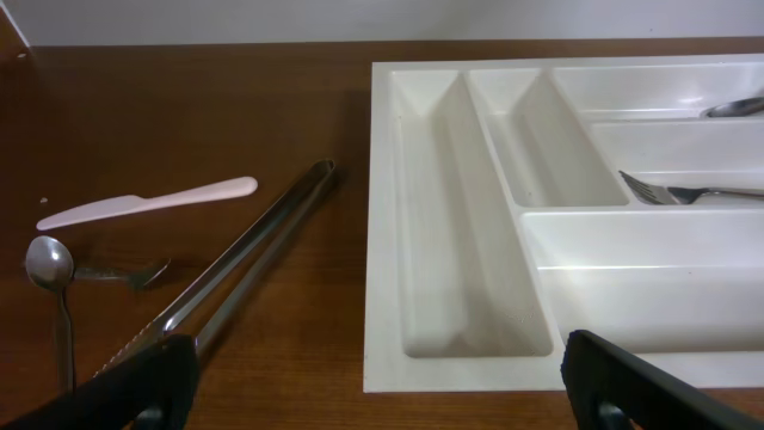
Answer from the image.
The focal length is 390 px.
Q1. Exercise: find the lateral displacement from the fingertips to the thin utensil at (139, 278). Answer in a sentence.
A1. Seen from the wrist camera, the thin utensil at (139, 278) is offset from the fingertips by 17.5 cm to the left.

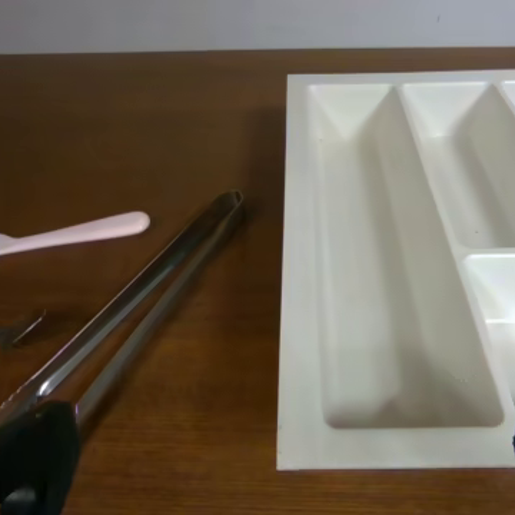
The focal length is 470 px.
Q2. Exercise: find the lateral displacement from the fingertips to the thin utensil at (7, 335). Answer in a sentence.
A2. Seen from the wrist camera, the thin utensil at (7, 335) is offset from the fingertips by 17.4 cm to the left.

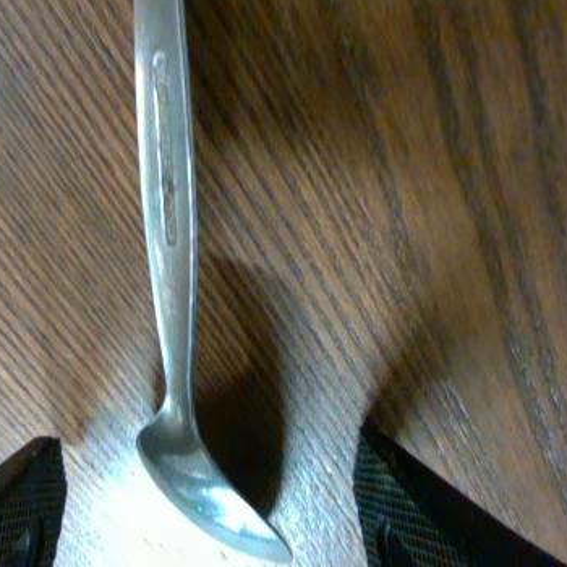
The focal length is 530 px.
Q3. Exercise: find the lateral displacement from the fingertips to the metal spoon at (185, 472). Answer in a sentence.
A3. Seen from the wrist camera, the metal spoon at (185, 472) is offset from the fingertips by 0.4 cm to the left.

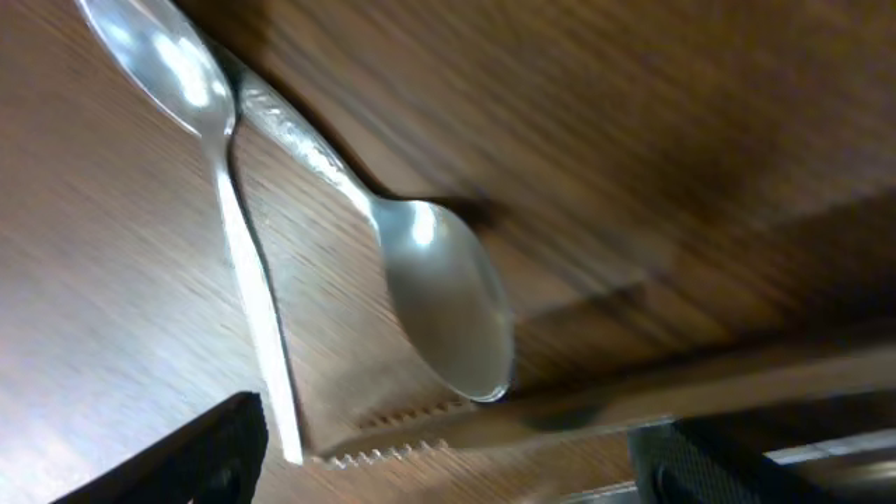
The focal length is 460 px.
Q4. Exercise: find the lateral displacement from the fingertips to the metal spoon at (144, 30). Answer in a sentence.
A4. Seen from the wrist camera, the metal spoon at (144, 30) is offset from the fingertips by 6.4 cm to the left.

